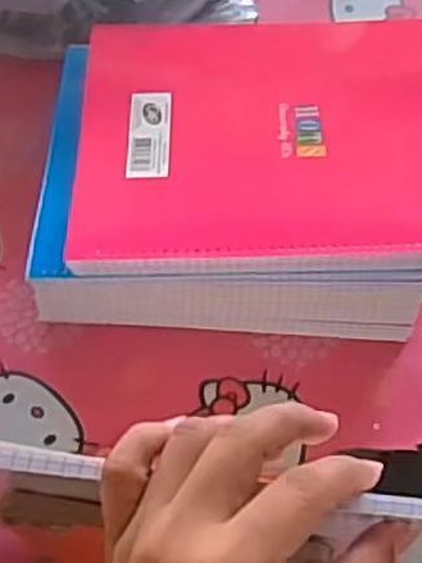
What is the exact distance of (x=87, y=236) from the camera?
0.499m

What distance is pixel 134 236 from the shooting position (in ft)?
1.643

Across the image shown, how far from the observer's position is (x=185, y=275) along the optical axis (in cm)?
51.0

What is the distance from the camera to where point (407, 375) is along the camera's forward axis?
535 millimetres

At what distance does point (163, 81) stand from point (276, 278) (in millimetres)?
161

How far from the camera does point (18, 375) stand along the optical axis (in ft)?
1.808

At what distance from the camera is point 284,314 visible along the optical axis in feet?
1.774

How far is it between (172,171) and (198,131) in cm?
3.6

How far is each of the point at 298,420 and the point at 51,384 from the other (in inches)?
11.25

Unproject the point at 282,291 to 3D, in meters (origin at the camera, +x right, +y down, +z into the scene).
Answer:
(0.047, 0.006, 0.530)

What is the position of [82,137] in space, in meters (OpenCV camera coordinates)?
(-0.085, -0.096, 0.540)

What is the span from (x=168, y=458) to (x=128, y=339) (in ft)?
0.895

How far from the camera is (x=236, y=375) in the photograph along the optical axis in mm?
540

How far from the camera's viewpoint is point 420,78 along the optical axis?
0.545 m

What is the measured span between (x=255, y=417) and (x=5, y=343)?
1.014ft

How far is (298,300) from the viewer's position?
20.90 inches

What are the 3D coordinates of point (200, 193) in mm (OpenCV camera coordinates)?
(-6, -57, 517)

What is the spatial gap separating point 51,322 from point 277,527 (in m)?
0.328
